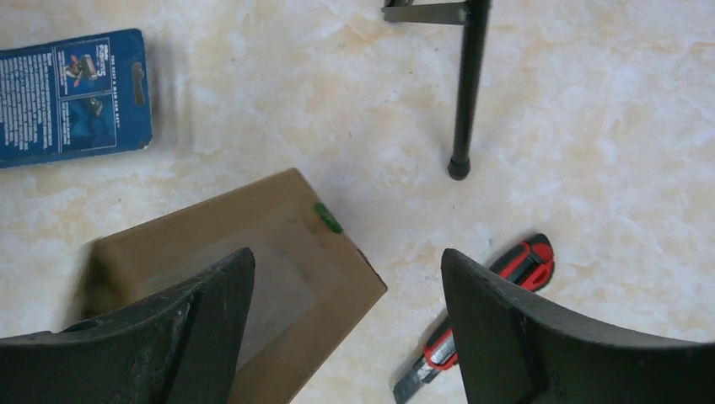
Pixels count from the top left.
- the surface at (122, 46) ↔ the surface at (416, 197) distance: 280 millimetres
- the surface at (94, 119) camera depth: 302 millimetres
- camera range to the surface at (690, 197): 322 millimetres
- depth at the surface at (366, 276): 226 millimetres
